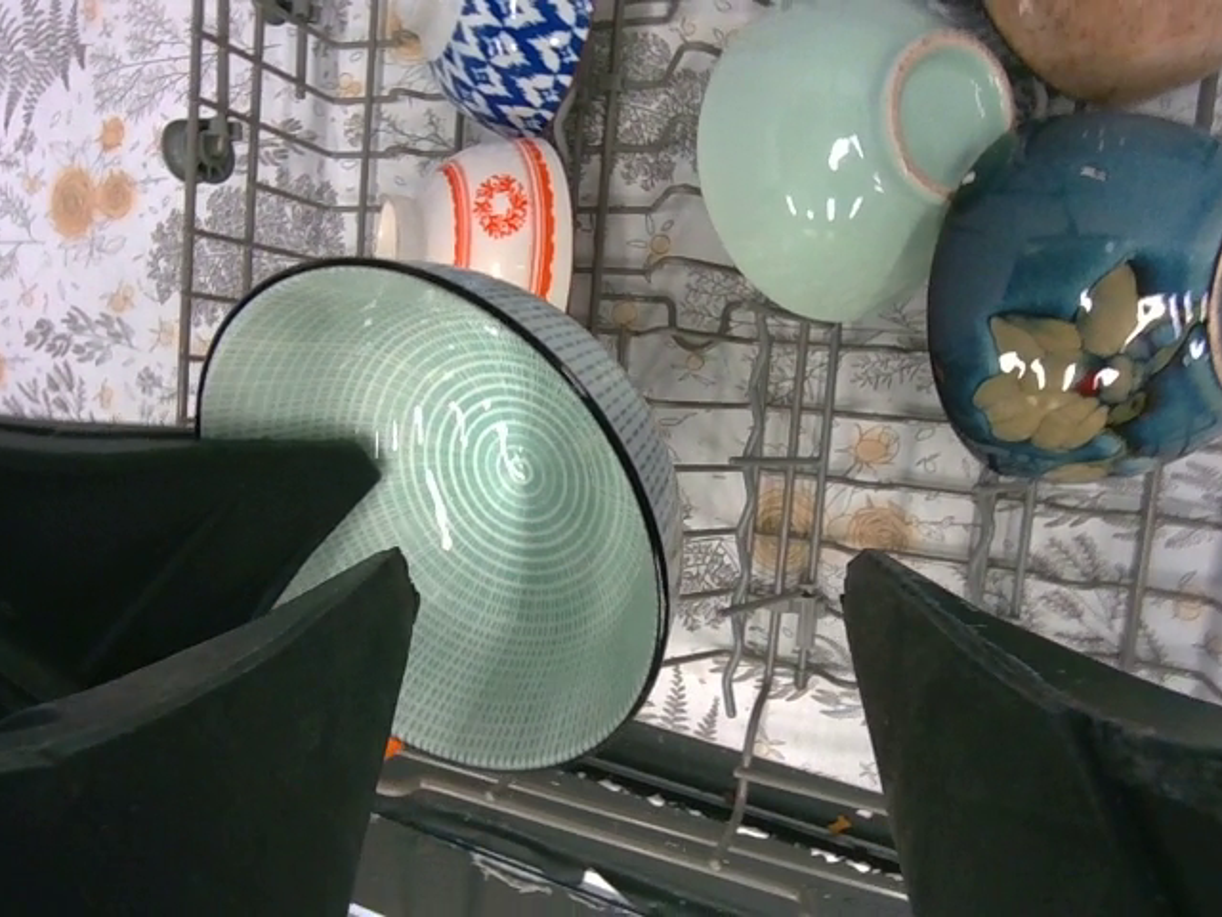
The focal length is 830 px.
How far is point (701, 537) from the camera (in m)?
0.391
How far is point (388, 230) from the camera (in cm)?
34.0
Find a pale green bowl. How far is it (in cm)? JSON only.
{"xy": [856, 109], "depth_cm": 25.8}
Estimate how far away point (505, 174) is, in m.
0.321
